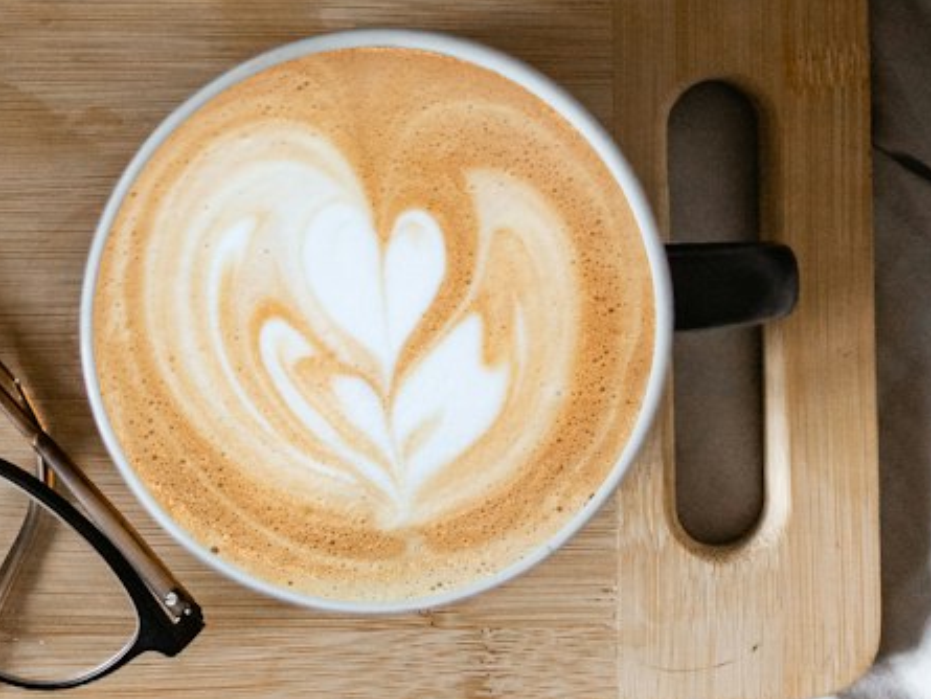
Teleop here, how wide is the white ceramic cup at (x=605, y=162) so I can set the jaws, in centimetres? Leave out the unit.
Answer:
10.9
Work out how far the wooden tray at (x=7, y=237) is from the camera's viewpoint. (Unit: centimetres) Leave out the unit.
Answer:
66.4
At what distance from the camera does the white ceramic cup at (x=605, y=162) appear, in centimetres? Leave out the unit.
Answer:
61.1
